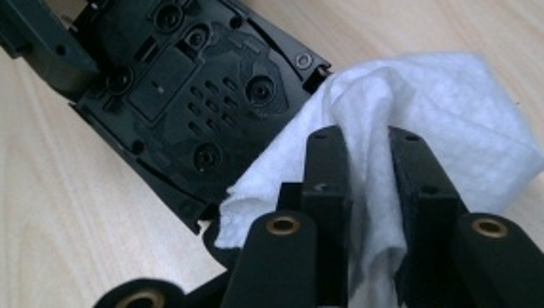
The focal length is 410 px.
farther from camera: the spot at (58, 84) than the white wipe seen at (453, 129)?
(1) Yes (2) No

(1) Yes

Give me the depth of the spot at (78, 219).
(1) 17 cm (2) 32 cm

(1) 17 cm

Judging from the image, how far is the spot at (143, 24) from the spot at (323, 166)?
(1) 10 cm (2) 5 cm

(1) 10 cm

How far back from the lens is the spot at (183, 158)?
(1) 29 cm (2) 14 cm (3) 20 cm

(2) 14 cm

If you measured straight from the spot at (78, 219) to the white wipe seen at (453, 129) with a ruler, what would you get?
(1) 14 cm (2) 21 cm

(1) 14 cm

